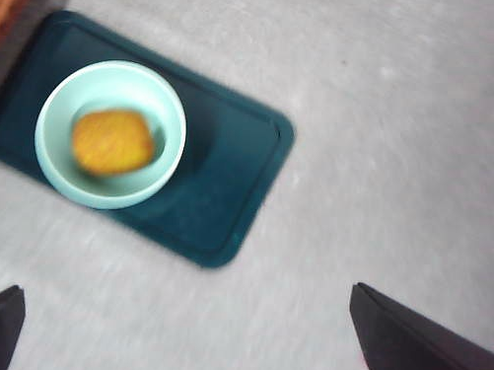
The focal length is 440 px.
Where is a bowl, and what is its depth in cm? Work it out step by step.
Position in the image: (110, 190)
Edge pixels: (35, 135), (184, 135)
Size in pixels = 184 - 35 = 149 px
Real size ≈ 12.1 cm
Distance = focal length · real size / size in pixels = 440 · 12.1 / 149 = 35.7 cm
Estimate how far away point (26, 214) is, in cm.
41.2
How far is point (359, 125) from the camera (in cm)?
41.6
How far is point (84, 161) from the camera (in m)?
0.38
